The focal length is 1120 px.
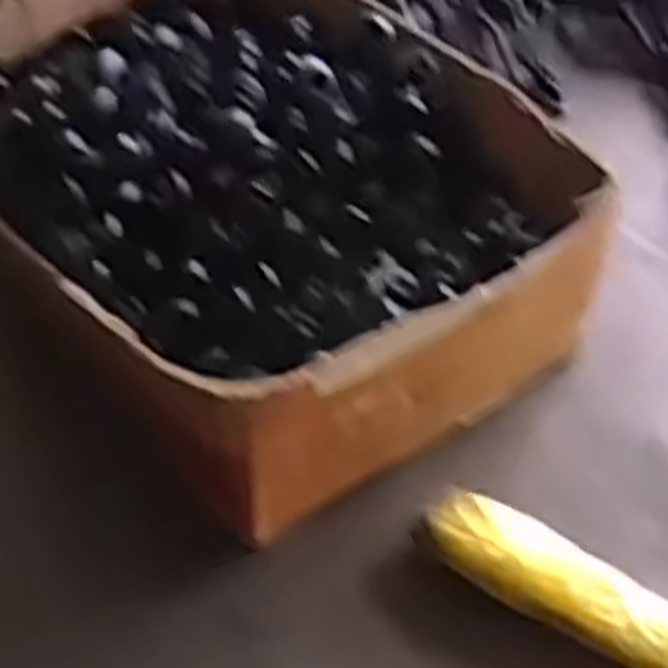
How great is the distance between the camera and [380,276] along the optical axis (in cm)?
69.1

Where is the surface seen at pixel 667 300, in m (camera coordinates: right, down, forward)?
(0.235, -0.022, 0.801)

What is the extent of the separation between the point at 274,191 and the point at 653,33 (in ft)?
1.546

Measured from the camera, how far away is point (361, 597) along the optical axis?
0.628m

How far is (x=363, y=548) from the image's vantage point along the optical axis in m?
0.652

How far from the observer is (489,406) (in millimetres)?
712

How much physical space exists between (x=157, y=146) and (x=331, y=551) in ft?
0.863

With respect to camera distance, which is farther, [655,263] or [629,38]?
[629,38]

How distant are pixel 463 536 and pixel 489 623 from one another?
0.054 metres

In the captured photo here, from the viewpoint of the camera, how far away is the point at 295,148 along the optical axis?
71.8cm

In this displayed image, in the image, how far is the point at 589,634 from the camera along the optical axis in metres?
0.594

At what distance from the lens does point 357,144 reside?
74.1cm

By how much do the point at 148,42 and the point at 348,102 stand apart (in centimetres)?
13.5

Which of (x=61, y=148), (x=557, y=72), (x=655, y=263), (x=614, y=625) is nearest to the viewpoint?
(x=614, y=625)

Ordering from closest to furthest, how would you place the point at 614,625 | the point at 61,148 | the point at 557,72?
the point at 614,625
the point at 61,148
the point at 557,72

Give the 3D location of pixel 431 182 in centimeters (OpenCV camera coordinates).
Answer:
(6.4, -10.0, 75.6)

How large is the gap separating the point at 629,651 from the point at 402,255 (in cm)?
27.1

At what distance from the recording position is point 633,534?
2.144ft

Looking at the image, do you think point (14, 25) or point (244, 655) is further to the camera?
point (14, 25)

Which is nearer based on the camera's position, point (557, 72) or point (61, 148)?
point (61, 148)

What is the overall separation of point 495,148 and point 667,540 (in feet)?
0.915

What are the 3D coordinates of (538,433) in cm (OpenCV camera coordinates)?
(12.8, 6.3, 70.5)

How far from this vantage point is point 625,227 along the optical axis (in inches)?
33.82
